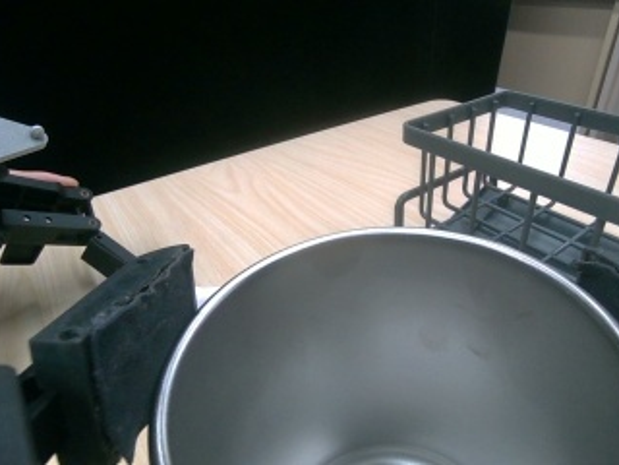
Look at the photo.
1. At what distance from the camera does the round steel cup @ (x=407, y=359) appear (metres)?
0.100 m
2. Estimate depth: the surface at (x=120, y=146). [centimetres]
83.2 cm
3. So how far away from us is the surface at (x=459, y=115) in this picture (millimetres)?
232 mm
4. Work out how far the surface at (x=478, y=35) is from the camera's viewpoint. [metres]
1.294 m
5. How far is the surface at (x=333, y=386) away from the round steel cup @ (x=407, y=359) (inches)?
0.7 in
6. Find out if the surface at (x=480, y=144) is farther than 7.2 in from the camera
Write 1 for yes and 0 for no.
1
